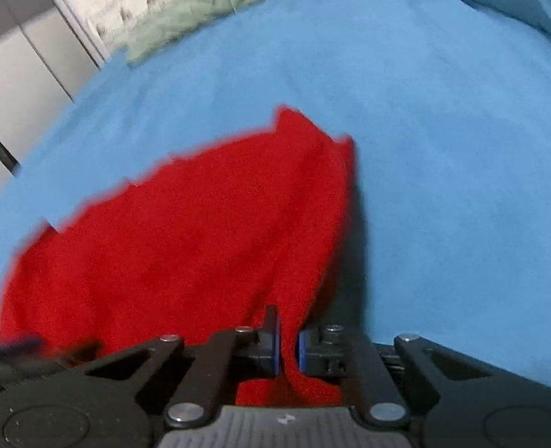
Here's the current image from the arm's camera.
[INFO] more remote of pixel 234,126 and pixel 377,192: pixel 234,126
[INFO] pixel 155,290 depth from viewpoint (inches): 8.3
[INFO] camera depth of pixel 38,109 (inches): 46.6
[INFO] pixel 246,119 depth from viewpoint (inches): 14.9
[INFO] pixel 155,290 to pixel 373,260 straight line (inches): 5.4
[INFO] closer: pixel 293,71 or pixel 373,260: pixel 373,260
[INFO] true distance pixel 234,126 to pixel 38,109 (inches): 52.9
